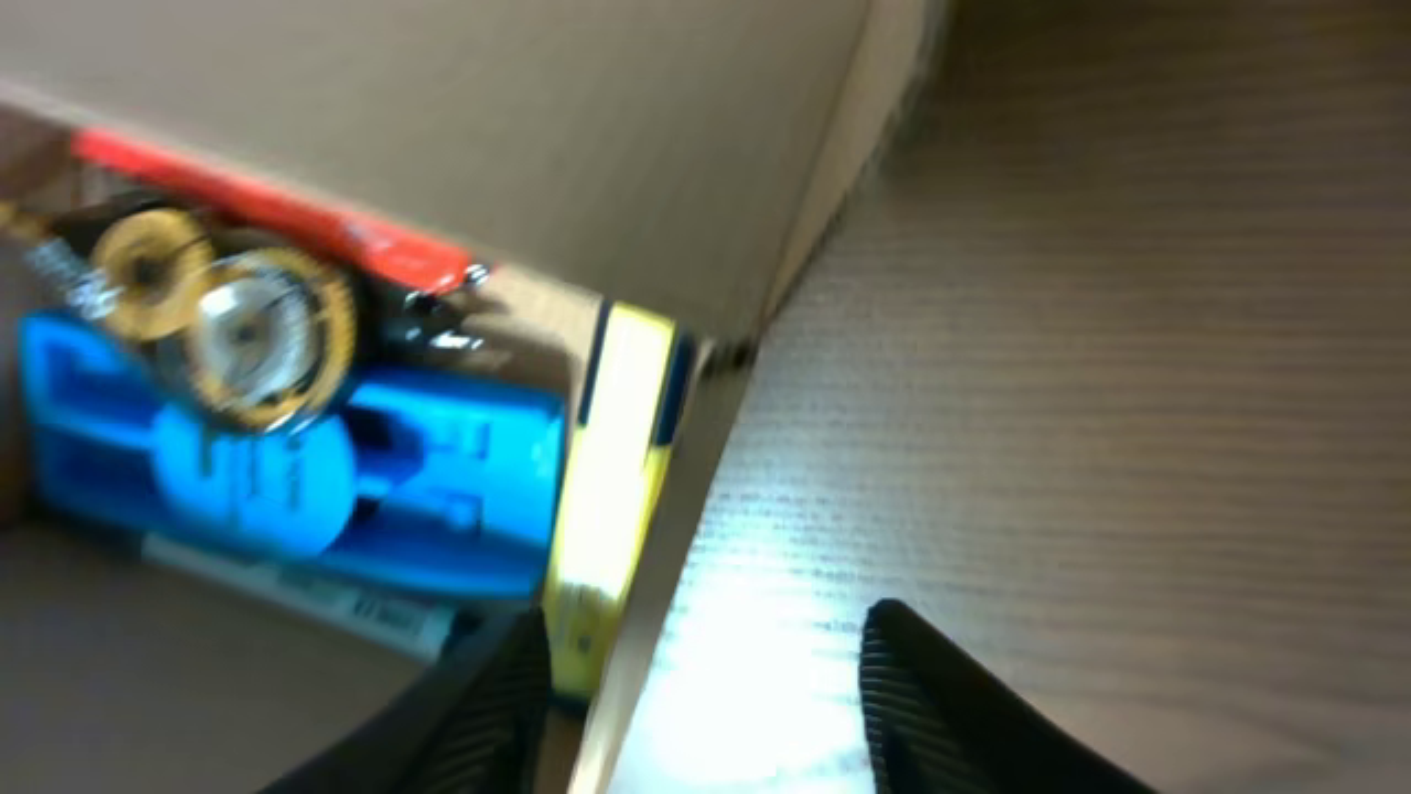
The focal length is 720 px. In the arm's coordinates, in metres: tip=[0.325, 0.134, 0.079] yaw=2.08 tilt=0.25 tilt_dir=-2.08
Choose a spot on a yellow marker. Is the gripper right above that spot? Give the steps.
Yellow marker: at (644, 353)
Going straight down, the gripper lands at: (747, 455)
Offset right in the picture ≈ -0.022 m
Offset up in the picture ≈ 0.029 m
Picture right, in the arm's axes = (cos(yaw), sin(yaw)) = (cos(2.08), sin(2.08)) = (-0.487, 0.873)
Picture up, in the arm's axes = (-sin(yaw), cos(yaw)) = (-0.873, -0.487)
Move = offset right · picture right + offset up · picture up = -0.022 · (-0.487, 0.873) + 0.029 · (-0.873, -0.487) = (-0.015, -0.033) m
New position = tip + move = (0.325, 0.134) + (-0.015, -0.033) = (0.310, 0.101) m
Distance to move = √((-0.015)² + (-0.033)²) = 0.036 m
Lined up (within 0.02 m)? 0.036 ≥ 0.02, so no
